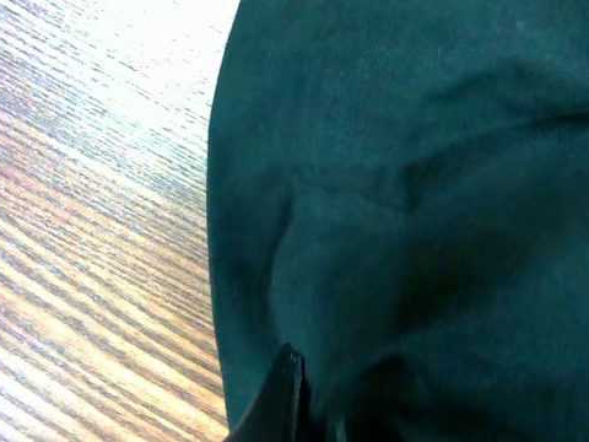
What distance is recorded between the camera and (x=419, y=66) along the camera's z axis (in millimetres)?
97

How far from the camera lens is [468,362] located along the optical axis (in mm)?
106

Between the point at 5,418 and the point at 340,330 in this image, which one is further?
the point at 5,418

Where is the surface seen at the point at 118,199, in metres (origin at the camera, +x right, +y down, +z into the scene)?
(-0.050, -0.006, 0.116)

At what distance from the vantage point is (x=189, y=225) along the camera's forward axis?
115 millimetres

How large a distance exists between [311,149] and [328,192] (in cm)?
1.2

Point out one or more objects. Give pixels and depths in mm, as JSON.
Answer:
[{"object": "fabric", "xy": [479, 184], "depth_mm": 99}]

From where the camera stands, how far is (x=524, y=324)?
0.336 ft

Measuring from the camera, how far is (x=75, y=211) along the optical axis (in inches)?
4.65

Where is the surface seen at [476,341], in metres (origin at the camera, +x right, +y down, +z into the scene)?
(0.050, 0.033, 0.105)

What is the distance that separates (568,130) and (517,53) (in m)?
0.024

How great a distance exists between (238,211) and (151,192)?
26 millimetres

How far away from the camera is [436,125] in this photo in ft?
0.326

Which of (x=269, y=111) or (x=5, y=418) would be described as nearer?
(x=269, y=111)

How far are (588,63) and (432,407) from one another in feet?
0.325

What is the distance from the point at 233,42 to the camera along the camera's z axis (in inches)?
4.17

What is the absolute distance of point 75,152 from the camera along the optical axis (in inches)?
4.55
